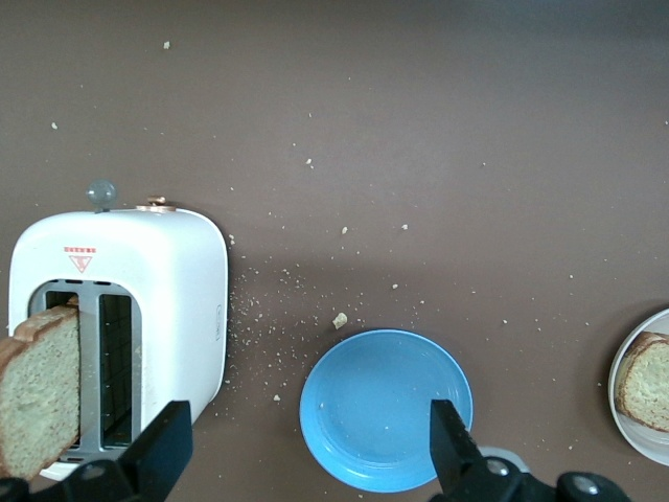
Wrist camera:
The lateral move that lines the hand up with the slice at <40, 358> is nineteen centimetres to the left.
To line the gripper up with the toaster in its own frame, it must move four centimetres up.
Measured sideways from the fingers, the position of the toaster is fourteen centimetres to the left.
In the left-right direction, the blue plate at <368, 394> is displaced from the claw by five centimetres to the right.
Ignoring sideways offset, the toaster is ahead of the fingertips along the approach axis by fourteen centimetres.
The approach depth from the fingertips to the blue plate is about thirty centimetres.
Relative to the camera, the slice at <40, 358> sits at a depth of twenty-seven centimetres.
